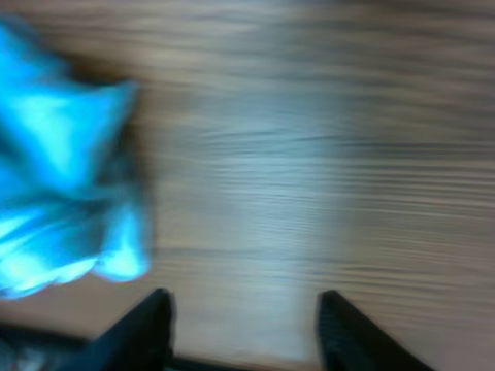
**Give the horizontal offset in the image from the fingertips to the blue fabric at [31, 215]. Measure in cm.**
Left by 11 cm.

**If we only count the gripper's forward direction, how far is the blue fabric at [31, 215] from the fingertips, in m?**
0.07 m.

